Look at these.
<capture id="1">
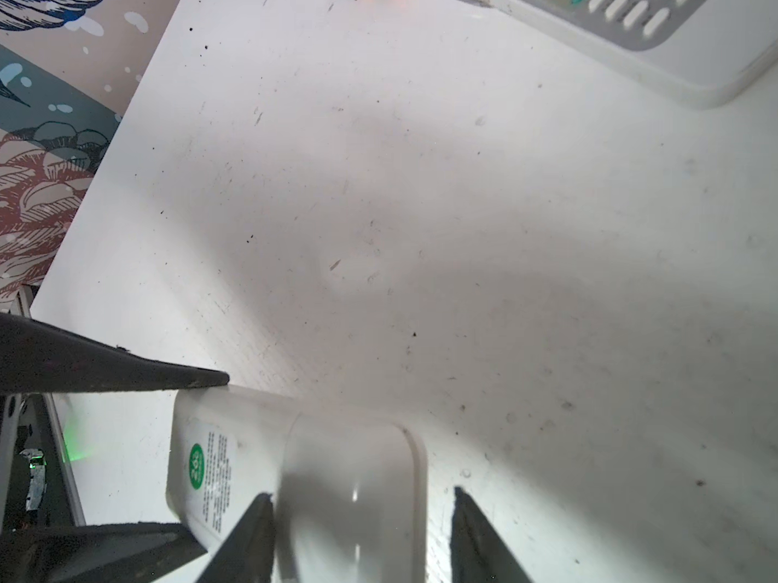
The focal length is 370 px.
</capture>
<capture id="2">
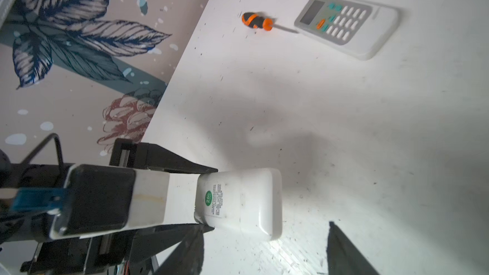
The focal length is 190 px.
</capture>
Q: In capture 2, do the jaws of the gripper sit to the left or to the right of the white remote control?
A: left
